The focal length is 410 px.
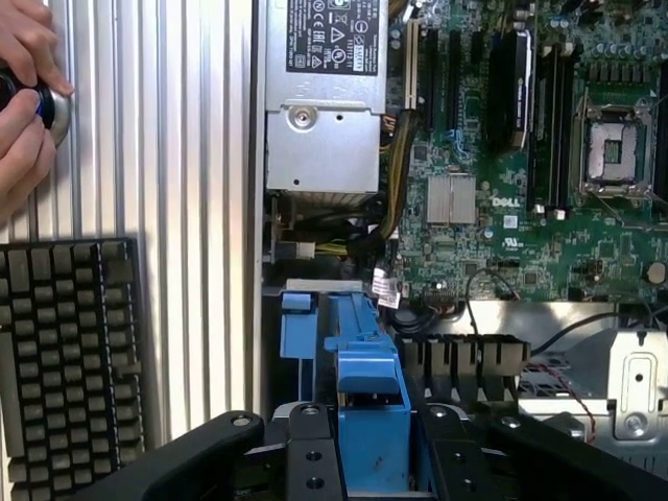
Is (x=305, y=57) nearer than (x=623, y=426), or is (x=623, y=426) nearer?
(x=305, y=57)

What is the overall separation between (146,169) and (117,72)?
0.312 feet

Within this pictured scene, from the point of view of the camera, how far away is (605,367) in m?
0.314

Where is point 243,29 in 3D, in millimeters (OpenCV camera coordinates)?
(-85, -215, 388)

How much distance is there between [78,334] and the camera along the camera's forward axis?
0.364 metres

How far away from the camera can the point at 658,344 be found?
1.023ft

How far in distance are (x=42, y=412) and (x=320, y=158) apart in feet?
1.146

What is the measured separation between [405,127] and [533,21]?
13.3 centimetres

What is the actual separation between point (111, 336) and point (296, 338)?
0.215 metres

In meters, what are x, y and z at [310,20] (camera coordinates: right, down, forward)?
(-0.012, -0.128, 0.222)

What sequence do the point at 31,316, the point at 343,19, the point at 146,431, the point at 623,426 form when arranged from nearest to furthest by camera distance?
1. the point at 343,19
2. the point at 623,426
3. the point at 31,316
4. the point at 146,431

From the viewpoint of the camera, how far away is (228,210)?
397 millimetres

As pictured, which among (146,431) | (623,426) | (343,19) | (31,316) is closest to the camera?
(343,19)

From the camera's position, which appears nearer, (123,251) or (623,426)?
(623,426)

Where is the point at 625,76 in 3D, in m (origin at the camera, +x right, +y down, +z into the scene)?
(0.272, -0.166, 0.378)

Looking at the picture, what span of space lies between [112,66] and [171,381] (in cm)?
30.9

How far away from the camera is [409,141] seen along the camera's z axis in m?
0.297

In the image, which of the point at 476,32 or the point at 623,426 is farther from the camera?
the point at 476,32

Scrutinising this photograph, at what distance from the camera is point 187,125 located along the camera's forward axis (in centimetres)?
39.1

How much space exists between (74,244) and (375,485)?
1.151ft

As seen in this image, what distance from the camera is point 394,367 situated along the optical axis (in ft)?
0.399

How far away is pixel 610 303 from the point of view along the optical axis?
1.324 feet

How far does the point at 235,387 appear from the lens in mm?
406
